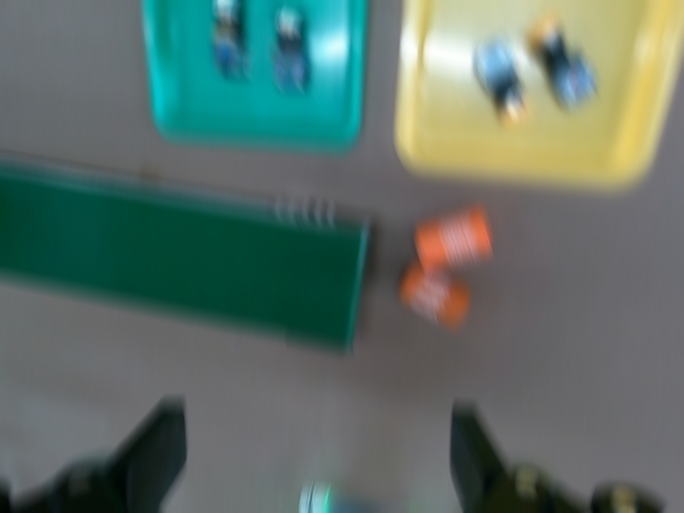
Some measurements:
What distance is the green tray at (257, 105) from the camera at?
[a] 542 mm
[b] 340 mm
a
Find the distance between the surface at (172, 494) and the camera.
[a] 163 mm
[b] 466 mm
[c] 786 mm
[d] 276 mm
c
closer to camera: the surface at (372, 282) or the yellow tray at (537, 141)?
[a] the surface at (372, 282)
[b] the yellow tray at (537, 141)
b
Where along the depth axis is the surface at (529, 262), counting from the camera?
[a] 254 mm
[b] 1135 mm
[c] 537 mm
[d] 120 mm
c
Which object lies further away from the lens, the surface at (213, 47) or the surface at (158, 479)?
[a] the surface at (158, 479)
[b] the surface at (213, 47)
b
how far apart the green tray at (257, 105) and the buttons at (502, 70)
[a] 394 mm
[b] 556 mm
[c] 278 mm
c
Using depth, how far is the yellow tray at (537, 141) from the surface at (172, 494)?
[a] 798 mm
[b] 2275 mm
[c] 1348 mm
a
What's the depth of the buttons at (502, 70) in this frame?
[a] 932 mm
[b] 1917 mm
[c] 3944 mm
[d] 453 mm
d
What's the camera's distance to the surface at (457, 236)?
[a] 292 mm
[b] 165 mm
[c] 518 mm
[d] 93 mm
c
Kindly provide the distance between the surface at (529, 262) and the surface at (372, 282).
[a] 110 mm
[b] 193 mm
b
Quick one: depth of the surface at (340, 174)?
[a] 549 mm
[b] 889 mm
a
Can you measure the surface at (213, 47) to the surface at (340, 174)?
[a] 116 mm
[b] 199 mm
b
